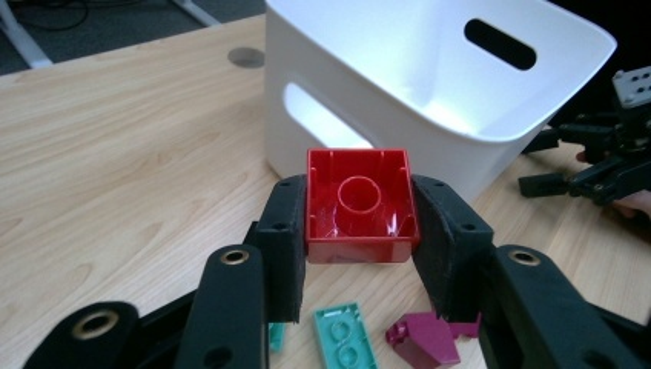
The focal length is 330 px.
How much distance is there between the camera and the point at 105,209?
0.829 ft

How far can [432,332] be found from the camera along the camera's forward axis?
0.685ft

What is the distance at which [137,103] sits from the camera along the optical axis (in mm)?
331

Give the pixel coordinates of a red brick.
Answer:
[358, 206]

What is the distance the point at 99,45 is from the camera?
1.41 metres

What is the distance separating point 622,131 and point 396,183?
328 millimetres

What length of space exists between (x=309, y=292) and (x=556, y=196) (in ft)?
0.99

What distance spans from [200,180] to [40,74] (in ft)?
0.70

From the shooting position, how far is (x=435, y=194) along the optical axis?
0.09m

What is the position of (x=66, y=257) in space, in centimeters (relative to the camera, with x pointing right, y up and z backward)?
(-17.7, -4.9, -22.5)

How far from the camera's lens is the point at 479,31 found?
445 millimetres

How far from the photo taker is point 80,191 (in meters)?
0.26

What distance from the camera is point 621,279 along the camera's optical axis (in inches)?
12.09

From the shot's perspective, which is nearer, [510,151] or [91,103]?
[510,151]

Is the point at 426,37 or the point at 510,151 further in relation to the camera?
the point at 426,37

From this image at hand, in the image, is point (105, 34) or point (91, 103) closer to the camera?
point (91, 103)

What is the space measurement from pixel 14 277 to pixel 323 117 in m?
0.27

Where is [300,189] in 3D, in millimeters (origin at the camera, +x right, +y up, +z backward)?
(-7, -1, -96)
